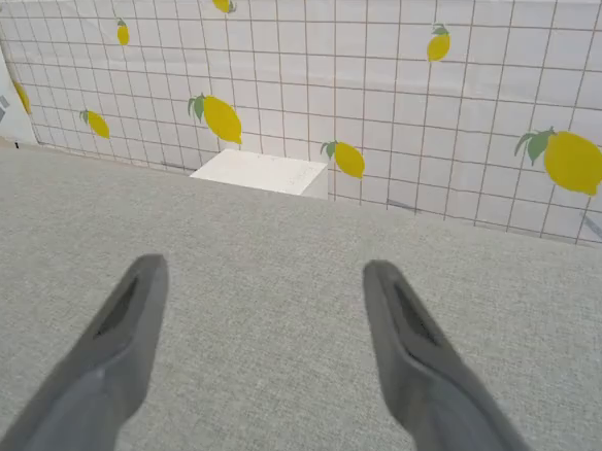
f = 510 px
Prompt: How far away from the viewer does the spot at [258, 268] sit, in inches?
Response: Approximately 11.7 in.

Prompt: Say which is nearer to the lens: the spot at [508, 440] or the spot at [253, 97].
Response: The spot at [508, 440].

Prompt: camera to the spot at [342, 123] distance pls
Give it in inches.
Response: Approximately 34.4 in.

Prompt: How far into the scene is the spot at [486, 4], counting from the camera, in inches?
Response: Approximately 27.6 in.

